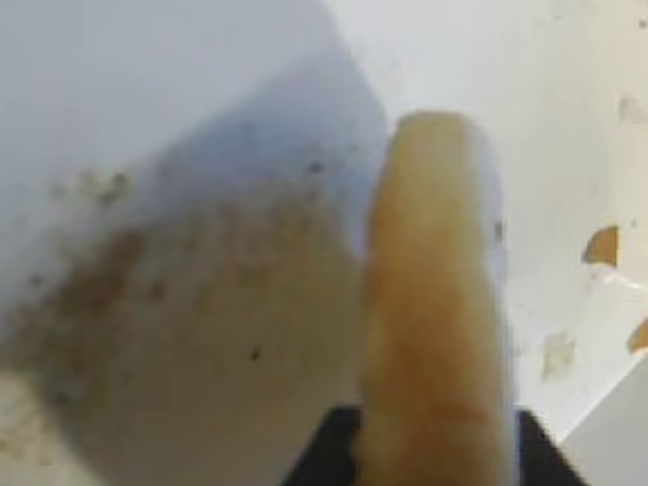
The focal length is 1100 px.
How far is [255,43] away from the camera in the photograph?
0.483ft

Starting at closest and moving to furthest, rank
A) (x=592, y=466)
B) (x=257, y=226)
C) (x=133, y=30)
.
(x=133, y=30) → (x=257, y=226) → (x=592, y=466)

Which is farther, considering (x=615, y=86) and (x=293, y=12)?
(x=615, y=86)

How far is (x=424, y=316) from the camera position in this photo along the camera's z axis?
3.66 inches

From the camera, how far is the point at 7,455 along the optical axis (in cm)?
14.4

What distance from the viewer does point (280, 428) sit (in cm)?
17.2

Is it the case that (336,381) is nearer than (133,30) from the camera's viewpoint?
No

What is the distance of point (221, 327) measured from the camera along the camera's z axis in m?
0.159

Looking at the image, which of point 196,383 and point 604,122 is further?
point 604,122

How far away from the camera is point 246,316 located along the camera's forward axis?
0.528ft

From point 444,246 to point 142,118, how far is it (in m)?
0.058

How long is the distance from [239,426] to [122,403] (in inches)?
0.85

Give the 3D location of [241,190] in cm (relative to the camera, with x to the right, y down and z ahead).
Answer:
(-1.1, -0.7, 15.3)

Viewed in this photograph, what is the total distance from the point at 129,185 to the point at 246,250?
0.022m

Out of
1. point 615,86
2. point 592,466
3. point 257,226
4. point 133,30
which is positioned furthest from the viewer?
point 592,466

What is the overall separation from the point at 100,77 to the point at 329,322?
5.6 centimetres

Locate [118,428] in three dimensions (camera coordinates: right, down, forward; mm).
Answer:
(-28, 25, 153)

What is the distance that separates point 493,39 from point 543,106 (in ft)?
0.065

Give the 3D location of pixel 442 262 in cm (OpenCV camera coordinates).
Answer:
(1.0, 0.2, 9.5)

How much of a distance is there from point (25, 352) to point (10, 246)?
0.56 inches

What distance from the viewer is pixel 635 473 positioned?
221 millimetres

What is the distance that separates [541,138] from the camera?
19.2 cm

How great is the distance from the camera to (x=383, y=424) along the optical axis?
0.093 m
